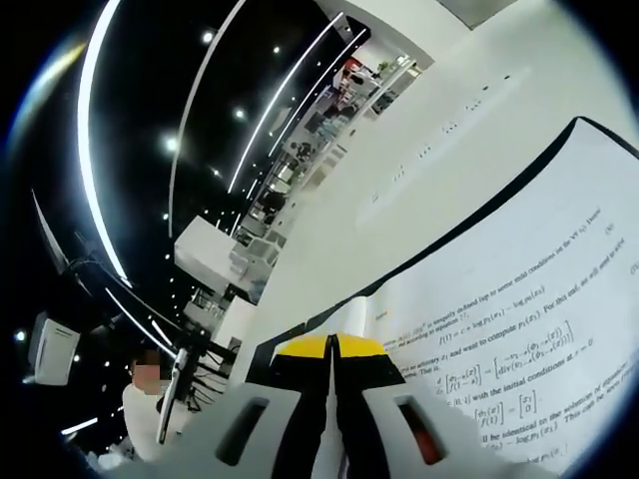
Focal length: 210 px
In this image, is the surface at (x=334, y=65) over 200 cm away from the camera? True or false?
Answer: True
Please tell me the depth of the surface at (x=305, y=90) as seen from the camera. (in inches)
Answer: 173.5 in
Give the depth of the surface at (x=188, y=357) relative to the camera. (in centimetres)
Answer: 36.4 cm
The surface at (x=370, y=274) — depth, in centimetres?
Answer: 16.1 cm
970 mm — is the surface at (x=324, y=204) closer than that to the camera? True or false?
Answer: True
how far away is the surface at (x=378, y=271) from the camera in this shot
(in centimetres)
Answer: 15.4 cm
